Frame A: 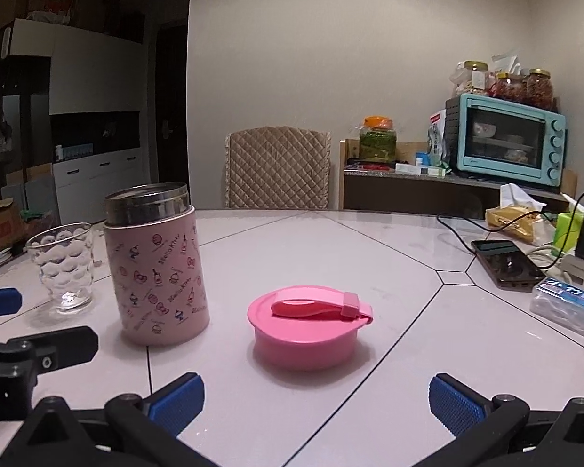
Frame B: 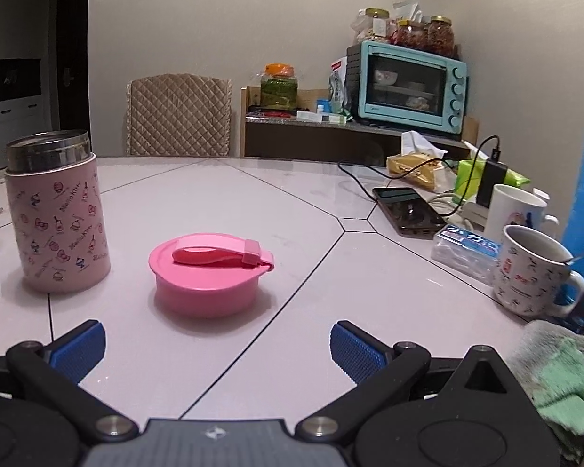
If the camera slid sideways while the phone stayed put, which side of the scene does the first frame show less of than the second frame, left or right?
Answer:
right
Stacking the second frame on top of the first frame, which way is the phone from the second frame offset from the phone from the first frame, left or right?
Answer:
left
